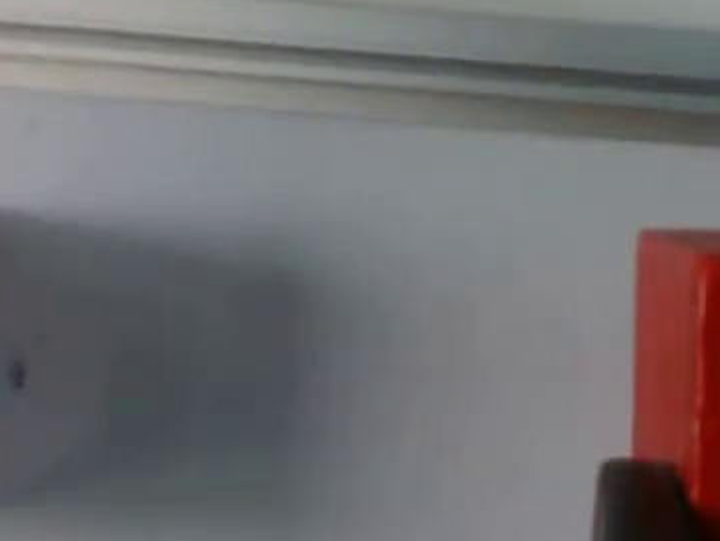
What depth does the camera see point 481,13 at? Reply in plain English.
=> I'd say 0.184 metres.
How far off is point 540,17 from whoever took this picture? Reply in plain English.
=> It's 0.183 metres away.
If I'm looking through this camera, how far away is point 129,55? Reply in plain English.
=> Depth: 0.190 metres.
Looking at this photo, what's the depth of point 194,246? Reply in plain English.
=> Maybe 0.193 metres.
Tell me the distance from the viewpoint to point 455,397. Reply in plain English.
=> Estimated at 0.190 metres.
I need to know: is point 326,397 over 0.1 metres from the camera?
=> yep
Distance of point 129,55 relative to point 540,17? Reply in plain English.
=> About 0.063 metres apart.
What depth does the camera see point 95,15 at? Reply in plain English.
=> I'd estimate 0.191 metres.
